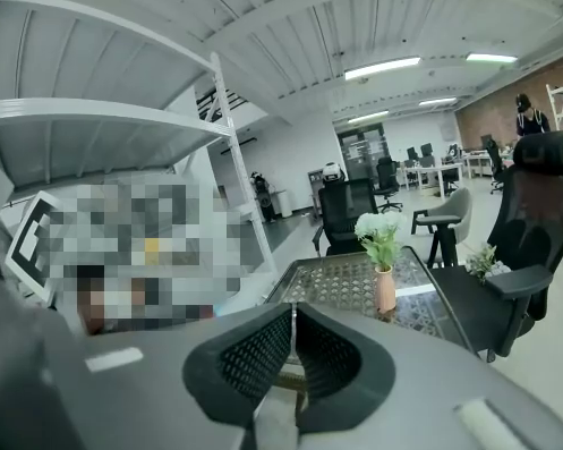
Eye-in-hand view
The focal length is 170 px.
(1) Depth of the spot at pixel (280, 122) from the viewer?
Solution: About 4.247 m.
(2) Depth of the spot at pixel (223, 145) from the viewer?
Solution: About 4.631 m.
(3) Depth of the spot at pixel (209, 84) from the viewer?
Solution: About 3.088 m.
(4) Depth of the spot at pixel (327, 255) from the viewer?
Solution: About 1.363 m.
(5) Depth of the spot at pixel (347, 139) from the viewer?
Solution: About 4.839 m.
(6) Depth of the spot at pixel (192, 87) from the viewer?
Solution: About 1.141 m.
